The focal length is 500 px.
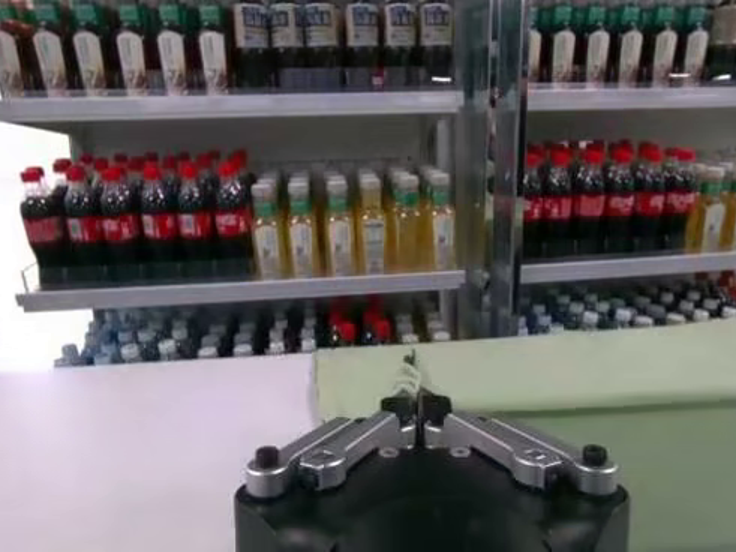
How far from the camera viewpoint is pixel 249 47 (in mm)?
948

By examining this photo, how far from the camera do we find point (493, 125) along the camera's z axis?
0.879 metres

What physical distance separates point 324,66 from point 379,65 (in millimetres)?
112

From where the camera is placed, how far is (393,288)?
1.018 meters

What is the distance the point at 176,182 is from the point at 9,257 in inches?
37.06

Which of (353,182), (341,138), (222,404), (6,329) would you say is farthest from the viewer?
(6,329)

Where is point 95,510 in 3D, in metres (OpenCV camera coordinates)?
(-0.165, 0.142, 0.301)

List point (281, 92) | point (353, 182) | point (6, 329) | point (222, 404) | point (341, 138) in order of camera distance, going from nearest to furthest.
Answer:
point (222, 404)
point (281, 92)
point (353, 182)
point (341, 138)
point (6, 329)

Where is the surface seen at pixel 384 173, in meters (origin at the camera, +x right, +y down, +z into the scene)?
(0.038, -0.231, 1.120)

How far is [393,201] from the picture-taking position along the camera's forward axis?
1.038 metres

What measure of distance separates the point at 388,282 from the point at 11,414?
70.1 centimetres

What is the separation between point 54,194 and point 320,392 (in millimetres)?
831

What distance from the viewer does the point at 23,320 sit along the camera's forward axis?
1.600 metres

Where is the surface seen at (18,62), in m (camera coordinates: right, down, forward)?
(-0.632, -0.386, 0.914)

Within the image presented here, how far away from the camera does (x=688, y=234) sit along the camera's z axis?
1.103 metres

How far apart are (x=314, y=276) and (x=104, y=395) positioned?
0.609m

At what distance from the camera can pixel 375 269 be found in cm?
103.2

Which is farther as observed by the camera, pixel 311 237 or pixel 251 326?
pixel 251 326

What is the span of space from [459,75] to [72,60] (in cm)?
73.1

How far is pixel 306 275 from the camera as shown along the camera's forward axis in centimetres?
102.2

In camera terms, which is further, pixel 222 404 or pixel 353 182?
pixel 353 182

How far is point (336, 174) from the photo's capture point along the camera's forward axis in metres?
1.088

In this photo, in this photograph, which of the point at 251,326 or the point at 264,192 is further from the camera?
the point at 251,326
